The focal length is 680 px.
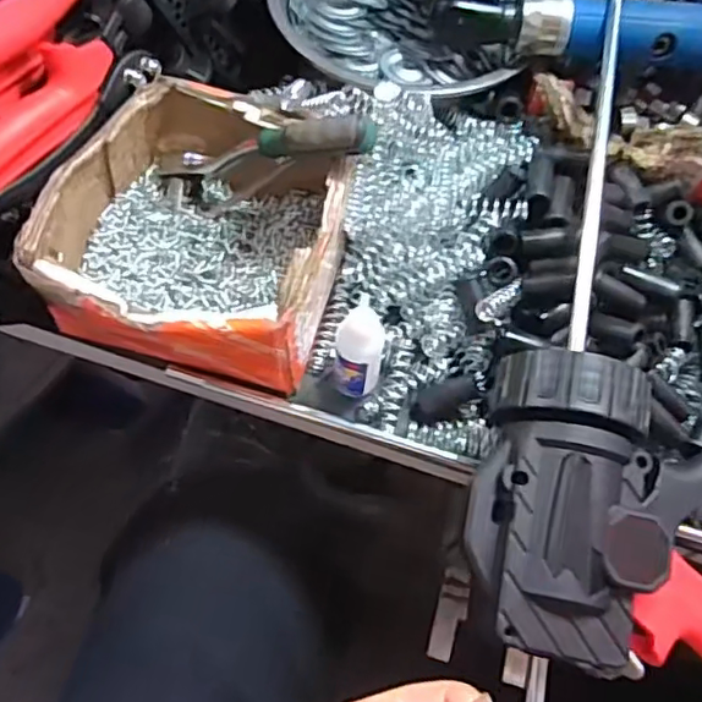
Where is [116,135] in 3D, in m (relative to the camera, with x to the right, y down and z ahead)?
(-0.131, -0.121, 0.379)

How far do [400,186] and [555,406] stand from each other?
0.570ft

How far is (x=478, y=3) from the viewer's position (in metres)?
0.404

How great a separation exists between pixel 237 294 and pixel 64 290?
0.105m

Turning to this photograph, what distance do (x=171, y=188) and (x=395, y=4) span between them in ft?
0.677

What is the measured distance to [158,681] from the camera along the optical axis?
0.397 metres

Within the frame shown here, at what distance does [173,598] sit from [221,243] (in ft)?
0.722

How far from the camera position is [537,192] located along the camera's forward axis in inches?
15.32

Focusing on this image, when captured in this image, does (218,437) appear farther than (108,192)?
Yes

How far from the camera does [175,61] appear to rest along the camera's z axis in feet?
1.388

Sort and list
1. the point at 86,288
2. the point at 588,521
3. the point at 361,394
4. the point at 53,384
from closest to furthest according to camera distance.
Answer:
the point at 588,521, the point at 86,288, the point at 361,394, the point at 53,384

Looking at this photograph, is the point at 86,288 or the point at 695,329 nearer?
the point at 86,288

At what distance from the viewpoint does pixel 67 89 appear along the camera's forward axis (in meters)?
0.366

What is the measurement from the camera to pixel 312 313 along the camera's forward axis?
1.222 ft

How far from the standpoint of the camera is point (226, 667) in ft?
1.331

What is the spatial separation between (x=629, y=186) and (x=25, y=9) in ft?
1.159

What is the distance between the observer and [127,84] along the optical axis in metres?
0.393

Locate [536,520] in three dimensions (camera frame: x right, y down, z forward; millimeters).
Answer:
(76, 70, 285)

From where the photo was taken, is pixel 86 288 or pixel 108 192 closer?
pixel 86 288

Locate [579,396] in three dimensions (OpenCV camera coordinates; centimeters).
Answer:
(9.7, 1.9, 29.2)

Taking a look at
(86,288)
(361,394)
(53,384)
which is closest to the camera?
(86,288)

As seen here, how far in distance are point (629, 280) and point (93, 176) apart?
0.311m

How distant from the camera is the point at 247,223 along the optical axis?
431 mm
